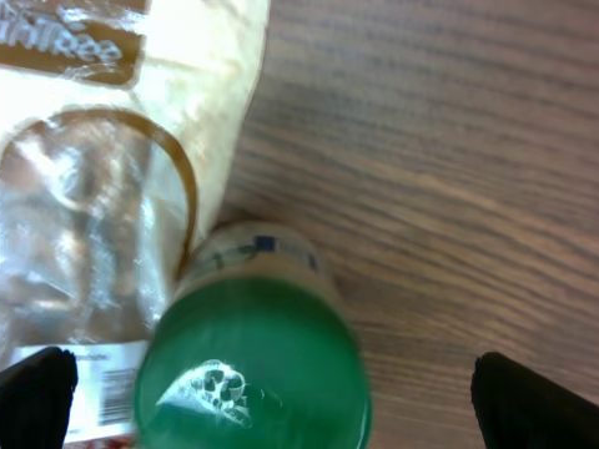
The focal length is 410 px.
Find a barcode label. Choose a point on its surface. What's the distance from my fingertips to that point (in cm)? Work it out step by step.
Where the fingertips would meet: pixel (280, 371), depth ≈ 9.5 cm
Barcode label: pixel (116, 379), depth ≈ 16.7 cm
Ahead = object depth - fingertip depth = 16.7 - 9.5 = 7.2 cm
Right of the fingertips ≈ -6.8 cm
Down from the fingertips ≈ 3.0 cm
Distance = sqrt(ahead^2 + right^2 + down^2) = sqrt(7.2^2 + (-6.8)^2 + 3.0^2) = 10.3 cm
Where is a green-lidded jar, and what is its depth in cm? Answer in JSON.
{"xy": [252, 382], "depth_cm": 9.2}
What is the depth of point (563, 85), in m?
0.170
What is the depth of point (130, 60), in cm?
14.6
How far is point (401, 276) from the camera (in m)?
0.189
